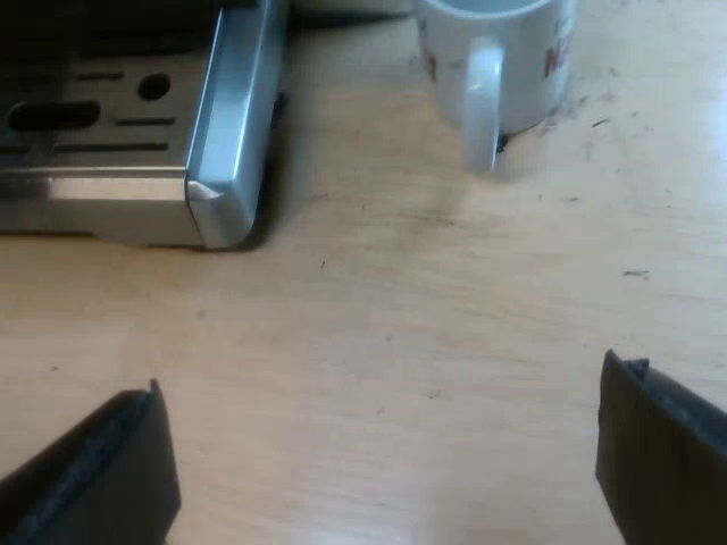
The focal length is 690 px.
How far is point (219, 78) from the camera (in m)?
0.376
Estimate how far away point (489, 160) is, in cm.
34.5
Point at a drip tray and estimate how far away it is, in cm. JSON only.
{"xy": [228, 136], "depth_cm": 36.1}
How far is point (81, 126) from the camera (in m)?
0.378
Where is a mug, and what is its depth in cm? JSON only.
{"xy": [494, 68], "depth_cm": 32.1}
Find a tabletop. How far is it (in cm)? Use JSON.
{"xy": [398, 341], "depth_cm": 36.0}
